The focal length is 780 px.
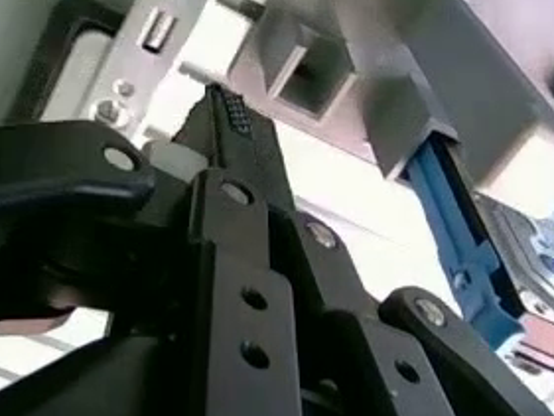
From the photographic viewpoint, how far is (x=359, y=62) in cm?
37.7

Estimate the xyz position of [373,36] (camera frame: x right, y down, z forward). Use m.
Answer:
(0.044, -0.080, 0.371)

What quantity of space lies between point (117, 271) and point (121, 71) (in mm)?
95

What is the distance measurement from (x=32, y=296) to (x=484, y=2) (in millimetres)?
307

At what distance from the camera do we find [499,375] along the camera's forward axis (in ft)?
0.37

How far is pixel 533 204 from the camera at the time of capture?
258 millimetres

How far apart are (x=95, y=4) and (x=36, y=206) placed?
4.41 inches

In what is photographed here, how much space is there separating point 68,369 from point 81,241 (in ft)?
0.10

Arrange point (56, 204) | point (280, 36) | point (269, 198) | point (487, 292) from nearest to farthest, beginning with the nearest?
point (56, 204) → point (269, 198) → point (487, 292) → point (280, 36)

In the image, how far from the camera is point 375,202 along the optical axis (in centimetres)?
42.8

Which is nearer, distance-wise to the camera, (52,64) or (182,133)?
(182,133)

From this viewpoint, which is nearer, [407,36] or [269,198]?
[269,198]

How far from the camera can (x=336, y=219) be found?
0.43 m

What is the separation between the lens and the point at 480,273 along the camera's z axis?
28.7 cm

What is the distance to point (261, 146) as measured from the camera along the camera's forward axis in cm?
14.7

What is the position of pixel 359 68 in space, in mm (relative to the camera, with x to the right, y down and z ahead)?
(38, -67, 379)

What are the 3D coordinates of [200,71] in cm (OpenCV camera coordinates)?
(-3.8, -6.7, 37.9)

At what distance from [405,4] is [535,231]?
0.12 m

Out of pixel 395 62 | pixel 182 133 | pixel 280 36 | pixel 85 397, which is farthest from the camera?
pixel 395 62

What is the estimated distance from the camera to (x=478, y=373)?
110 millimetres

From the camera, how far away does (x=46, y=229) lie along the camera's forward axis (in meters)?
0.10
